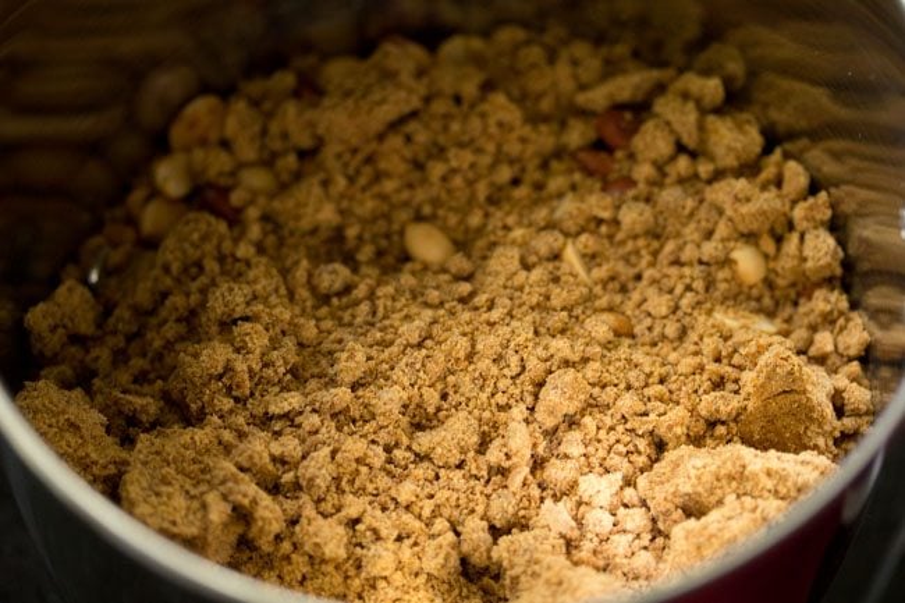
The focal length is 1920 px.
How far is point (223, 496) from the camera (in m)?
0.321
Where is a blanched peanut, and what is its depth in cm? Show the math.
Pixel: (198, 123)
Opposite edges: (173, 148), (222, 100)
Size in pixels = √((222 − 173)² + (148 − 100)²) = 69 px
Real size ≈ 1.4 cm
Depth = focal length × real size / size in pixels = 1920 × 1.4 / 69 = 39.0 cm
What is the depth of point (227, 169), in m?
0.390
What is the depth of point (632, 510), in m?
0.333
